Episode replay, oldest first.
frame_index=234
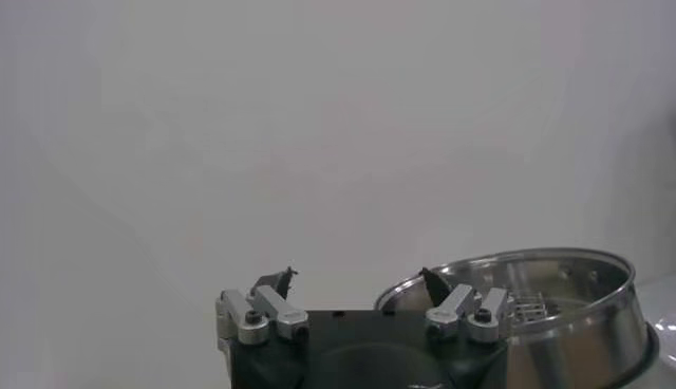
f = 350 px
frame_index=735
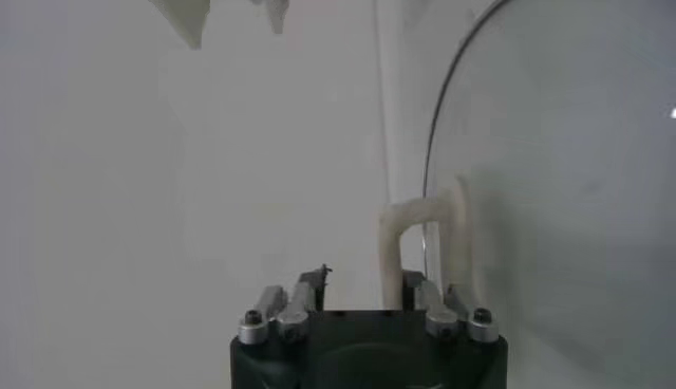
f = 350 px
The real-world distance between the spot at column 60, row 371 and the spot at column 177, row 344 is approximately sixteen centimetres.
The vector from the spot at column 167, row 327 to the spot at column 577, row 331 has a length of fifty-two centimetres.
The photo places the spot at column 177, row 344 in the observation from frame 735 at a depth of fifty centimetres.
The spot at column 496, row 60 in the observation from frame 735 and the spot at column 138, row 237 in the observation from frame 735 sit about fifty centimetres from each other.
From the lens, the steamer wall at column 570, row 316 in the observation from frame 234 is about twenty-nine centimetres away.
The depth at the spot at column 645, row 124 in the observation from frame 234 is eighty-five centimetres.
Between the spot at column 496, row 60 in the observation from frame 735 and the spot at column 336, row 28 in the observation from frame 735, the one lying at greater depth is the spot at column 336, row 28 in the observation from frame 735.
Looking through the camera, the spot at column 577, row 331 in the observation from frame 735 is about fifteen centimetres away.
